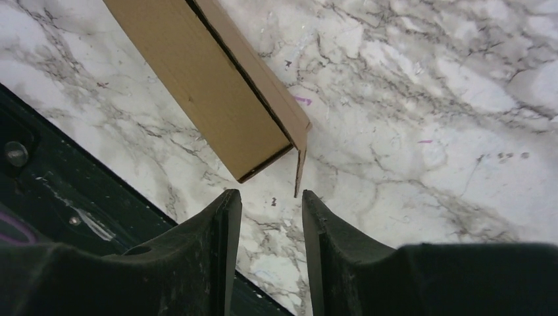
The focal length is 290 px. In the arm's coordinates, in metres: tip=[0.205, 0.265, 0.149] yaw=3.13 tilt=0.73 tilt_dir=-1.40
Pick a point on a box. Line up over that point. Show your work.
Box: at (243, 110)
Where the gripper would land: (299, 156)
Offset right in the picture ≈ -0.026 m
Offset up in the picture ≈ 0.045 m
Picture right, in the arm's axes = (cos(yaw), sin(yaw)) = (cos(3.13), sin(3.13)) = (-1.000, 0.012)
Picture up, in the arm's axes = (-sin(yaw), cos(yaw)) = (-0.012, -1.000)
Move = offset right × picture right + offset up × picture up = -0.026 × (-1.000, 0.012) + 0.045 × (-0.012, -1.000) = (0.025, -0.045) m
New position = tip + move = (0.205, 0.265) + (0.025, -0.045) = (0.230, 0.220) m
Length of the move = √(0.025² + (-0.045)²) = 0.051 m
Lined up before moving (within 0.02 m)? 0.051 ≥ 0.02, so no
